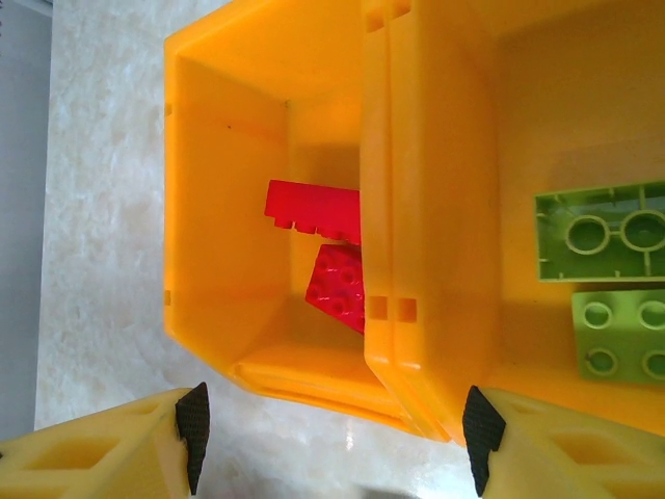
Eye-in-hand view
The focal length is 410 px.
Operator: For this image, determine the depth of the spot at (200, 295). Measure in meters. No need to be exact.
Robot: It's about 0.20 m away.
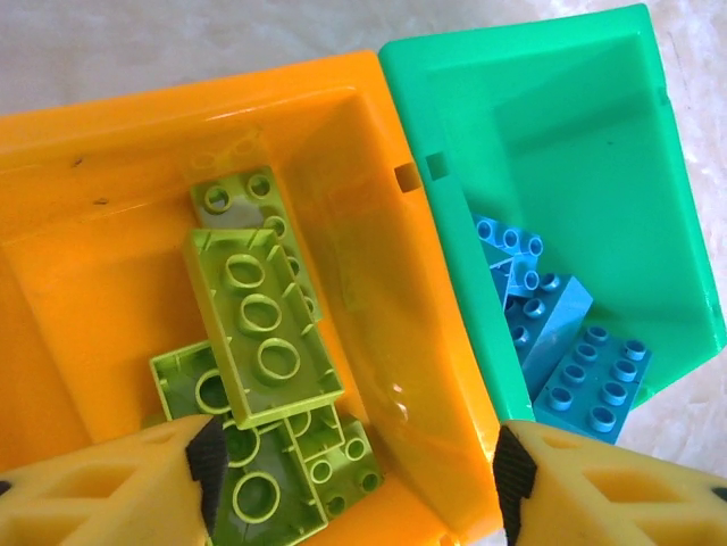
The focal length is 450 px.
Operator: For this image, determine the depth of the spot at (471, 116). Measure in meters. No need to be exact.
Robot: It's about 0.21 m away.
